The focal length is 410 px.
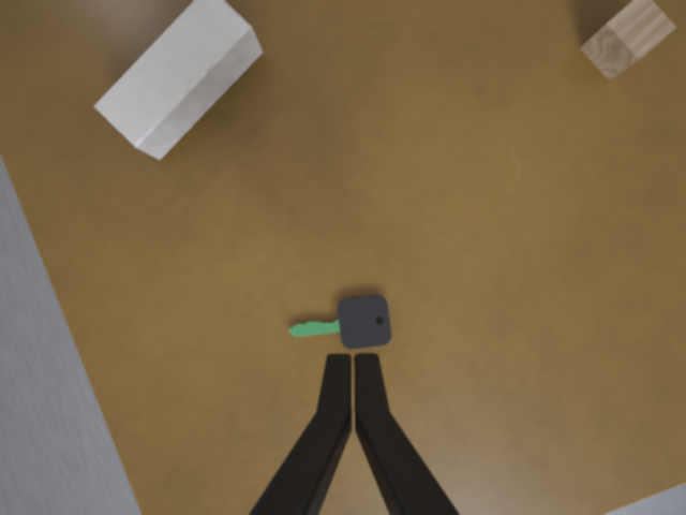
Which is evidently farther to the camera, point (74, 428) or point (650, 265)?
point (74, 428)

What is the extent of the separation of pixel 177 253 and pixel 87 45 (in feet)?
0.382

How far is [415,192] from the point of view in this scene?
0.208 metres

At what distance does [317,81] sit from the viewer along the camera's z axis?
20.9 centimetres

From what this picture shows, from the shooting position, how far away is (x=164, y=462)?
210 millimetres

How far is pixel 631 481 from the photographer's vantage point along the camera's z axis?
0.671ft

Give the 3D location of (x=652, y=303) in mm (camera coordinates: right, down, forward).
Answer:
(153, 23, 205)

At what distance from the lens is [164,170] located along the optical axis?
0.211 m

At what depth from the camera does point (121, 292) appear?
211 mm

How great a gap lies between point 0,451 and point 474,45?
1.113 metres

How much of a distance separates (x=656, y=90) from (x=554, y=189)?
7.0 cm

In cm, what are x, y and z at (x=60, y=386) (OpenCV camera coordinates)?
(-57.4, 26.3, 84.1)

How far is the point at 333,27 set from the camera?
8.24 inches

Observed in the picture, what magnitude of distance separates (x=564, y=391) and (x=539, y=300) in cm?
4.6

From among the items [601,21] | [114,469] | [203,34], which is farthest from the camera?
[114,469]

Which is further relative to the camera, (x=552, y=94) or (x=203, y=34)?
(x=552, y=94)

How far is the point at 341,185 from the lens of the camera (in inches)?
8.22

